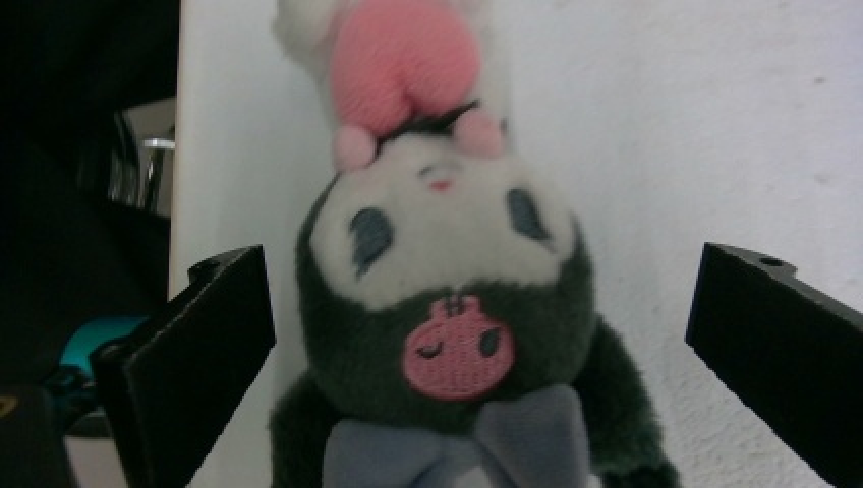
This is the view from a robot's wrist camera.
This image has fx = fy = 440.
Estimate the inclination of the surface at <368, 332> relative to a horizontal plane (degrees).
17°
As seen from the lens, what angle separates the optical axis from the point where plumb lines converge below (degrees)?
10°
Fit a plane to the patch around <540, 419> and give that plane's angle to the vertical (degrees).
86°
